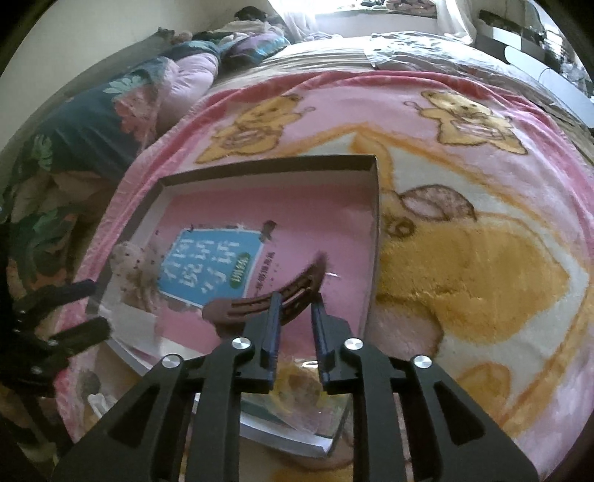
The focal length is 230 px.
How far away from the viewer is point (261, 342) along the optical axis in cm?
7.9

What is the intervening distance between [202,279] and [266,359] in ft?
0.50

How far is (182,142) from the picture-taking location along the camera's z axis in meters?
0.43

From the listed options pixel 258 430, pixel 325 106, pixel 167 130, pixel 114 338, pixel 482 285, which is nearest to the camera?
pixel 258 430

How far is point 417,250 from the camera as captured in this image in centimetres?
16.8

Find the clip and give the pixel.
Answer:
(267, 300)

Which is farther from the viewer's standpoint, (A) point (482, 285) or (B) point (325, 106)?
(B) point (325, 106)

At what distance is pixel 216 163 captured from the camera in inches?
12.92

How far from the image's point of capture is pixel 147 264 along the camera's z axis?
201mm

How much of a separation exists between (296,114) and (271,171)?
19.0 cm

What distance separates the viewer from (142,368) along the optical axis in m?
0.13

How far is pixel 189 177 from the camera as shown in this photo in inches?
10.82

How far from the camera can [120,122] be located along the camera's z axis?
1.101 ft

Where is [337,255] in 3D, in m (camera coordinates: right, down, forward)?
(0.034, 0.009, 0.181)

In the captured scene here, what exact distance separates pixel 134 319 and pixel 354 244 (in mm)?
217

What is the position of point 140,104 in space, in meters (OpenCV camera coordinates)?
(-0.353, -0.321, 0.360)

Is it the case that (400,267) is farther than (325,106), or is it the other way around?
(325,106)

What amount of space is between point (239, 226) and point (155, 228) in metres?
0.15

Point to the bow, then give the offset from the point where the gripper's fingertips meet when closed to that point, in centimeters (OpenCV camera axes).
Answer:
(133, 270), offset (-17.8, -0.7, 7.5)
